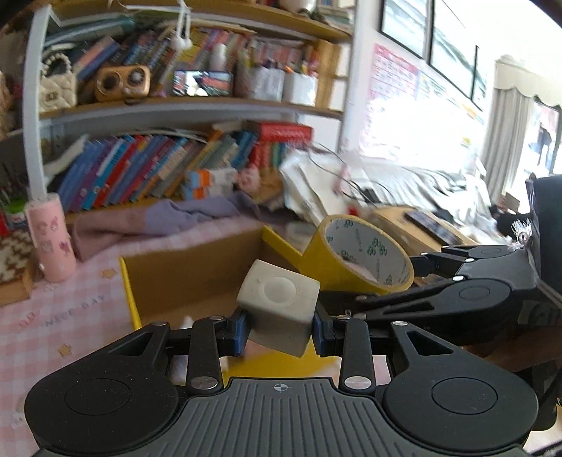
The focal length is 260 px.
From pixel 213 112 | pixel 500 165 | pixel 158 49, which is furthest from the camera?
pixel 500 165

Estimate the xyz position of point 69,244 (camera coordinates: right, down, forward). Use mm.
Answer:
(-430, 4, 400)

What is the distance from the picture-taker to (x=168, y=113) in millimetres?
702

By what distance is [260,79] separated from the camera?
596 mm

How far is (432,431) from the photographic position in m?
0.038

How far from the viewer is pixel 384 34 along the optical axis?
3.351 ft

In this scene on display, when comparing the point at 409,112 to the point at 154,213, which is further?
the point at 409,112

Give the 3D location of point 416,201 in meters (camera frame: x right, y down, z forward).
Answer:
(0.736, -0.226, 1.300)

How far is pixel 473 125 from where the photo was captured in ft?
6.760

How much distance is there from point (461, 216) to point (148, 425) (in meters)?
2.196

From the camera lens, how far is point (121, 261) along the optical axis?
0.296 meters

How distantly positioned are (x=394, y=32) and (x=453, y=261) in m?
1.559

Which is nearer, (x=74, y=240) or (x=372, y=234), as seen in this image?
(x=372, y=234)

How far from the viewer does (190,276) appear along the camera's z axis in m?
0.383

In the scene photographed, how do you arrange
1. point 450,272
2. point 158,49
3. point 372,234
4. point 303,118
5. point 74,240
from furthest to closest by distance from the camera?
point 303,118, point 158,49, point 74,240, point 372,234, point 450,272

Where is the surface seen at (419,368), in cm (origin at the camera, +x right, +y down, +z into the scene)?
(3.9, 3.5, 6.0)

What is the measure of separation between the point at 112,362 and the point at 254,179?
0.722 m

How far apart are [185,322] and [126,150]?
1.647 feet

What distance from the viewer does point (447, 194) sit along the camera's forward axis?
1615mm

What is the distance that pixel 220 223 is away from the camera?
682mm

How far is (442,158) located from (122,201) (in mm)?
2302

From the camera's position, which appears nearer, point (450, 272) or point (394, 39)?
point (450, 272)

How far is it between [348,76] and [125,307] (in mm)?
893
